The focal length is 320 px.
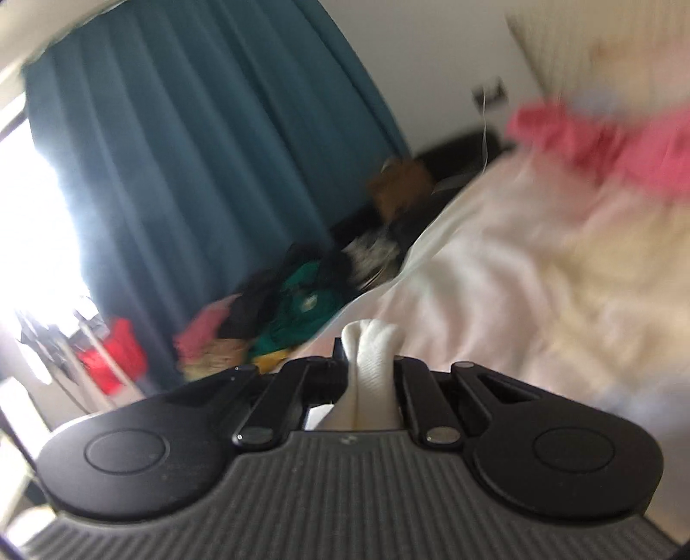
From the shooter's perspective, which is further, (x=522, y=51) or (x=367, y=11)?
(x=367, y=11)

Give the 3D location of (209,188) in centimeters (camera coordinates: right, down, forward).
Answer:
(-64.7, -36.6, 132.6)

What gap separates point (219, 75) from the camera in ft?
4.22

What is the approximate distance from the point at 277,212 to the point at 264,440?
1.47 meters

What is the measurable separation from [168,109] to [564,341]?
165.5cm

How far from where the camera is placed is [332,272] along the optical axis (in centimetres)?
108.2

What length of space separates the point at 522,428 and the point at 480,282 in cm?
32.6

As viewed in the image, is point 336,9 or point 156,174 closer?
point 156,174

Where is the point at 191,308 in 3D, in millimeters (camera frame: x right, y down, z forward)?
(-727, 180, 1315)

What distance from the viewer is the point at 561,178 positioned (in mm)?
434

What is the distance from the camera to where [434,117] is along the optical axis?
1461mm

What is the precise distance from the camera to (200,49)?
4.015ft

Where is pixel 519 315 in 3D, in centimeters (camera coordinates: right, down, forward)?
(16.9, 4.7, 29.1)

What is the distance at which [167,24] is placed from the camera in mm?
1120

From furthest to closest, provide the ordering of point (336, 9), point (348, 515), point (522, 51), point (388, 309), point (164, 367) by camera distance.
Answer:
point (336, 9) → point (164, 367) → point (522, 51) → point (388, 309) → point (348, 515)

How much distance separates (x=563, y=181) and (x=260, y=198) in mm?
1258

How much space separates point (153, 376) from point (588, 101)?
183.0 cm

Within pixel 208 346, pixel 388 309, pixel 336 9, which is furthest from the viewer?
pixel 336 9

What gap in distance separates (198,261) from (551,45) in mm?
1614

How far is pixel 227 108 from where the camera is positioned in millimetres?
1325

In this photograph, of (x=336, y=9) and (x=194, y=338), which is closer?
(x=194, y=338)

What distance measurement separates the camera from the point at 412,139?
5.555 feet

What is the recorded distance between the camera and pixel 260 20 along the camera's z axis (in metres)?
1.34
